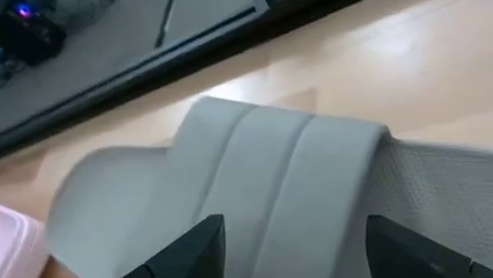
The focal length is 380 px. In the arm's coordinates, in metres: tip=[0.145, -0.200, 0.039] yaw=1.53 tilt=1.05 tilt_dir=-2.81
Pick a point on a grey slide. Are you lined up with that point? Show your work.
Grey slide: at (295, 172)
Going straight down, the gripper lands at: (305, 228)
Gap right in the image ≈ 0.001 m
Gap up in the image ≈ 0.014 m
Image right, in the arm's axes = (cos(yaw), sin(yaw)) = (cos(1.53), sin(1.53)) = (0.041, 0.999)
Image up, in the arm's axes = (-sin(yaw), cos(yaw)) = (-0.999, 0.041)
Move = gap right × image right + gap up × image up = 0.001 × (0.041, 0.999) + 0.014 × (-0.999, 0.041) = (-0.014, 0.002) m
New position = tip + move = (0.145, -0.200) + (-0.014, 0.002) = (0.131, -0.198) m
Distance to move = √((-0.014)² + 0.002²) = 0.014 m
Lined up (within 0.02 m)? 0.014 < 0.02, so yes
